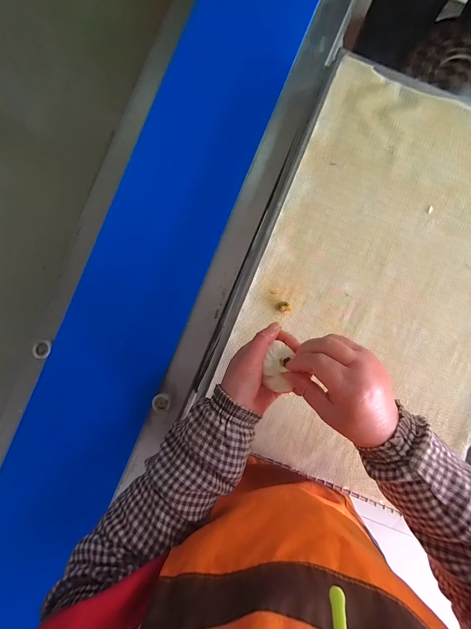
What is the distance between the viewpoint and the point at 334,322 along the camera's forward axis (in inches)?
14.92

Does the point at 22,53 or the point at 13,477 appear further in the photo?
the point at 22,53

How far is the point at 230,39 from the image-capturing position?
44.7cm

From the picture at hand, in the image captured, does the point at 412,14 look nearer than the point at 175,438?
No

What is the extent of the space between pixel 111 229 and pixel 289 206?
0.319 meters

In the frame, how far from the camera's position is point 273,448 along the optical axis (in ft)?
1.241

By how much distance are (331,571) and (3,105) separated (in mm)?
1552

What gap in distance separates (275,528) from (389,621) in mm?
89

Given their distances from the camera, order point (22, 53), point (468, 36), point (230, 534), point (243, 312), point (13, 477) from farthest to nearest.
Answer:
point (22, 53), point (468, 36), point (13, 477), point (243, 312), point (230, 534)

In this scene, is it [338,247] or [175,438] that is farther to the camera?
[338,247]

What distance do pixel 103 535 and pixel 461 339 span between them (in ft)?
1.700

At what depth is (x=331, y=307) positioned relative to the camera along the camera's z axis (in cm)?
38.0

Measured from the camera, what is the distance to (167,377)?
436 mm

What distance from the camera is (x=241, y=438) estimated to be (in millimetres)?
268

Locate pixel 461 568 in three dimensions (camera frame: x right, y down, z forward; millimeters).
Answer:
(200, 225, 226)

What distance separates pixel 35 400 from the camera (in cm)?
44.5

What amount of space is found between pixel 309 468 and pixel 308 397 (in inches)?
7.47

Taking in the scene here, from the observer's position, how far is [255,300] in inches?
14.90

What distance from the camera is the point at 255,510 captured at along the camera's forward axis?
0.256m

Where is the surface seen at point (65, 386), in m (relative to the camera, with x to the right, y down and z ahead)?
(-0.329, 0.139, 0.496)

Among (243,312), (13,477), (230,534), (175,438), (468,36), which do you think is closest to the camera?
(230,534)

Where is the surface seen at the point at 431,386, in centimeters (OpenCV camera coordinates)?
(29.4, 10.8, 38.4)

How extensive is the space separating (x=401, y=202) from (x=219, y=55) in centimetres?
40.5
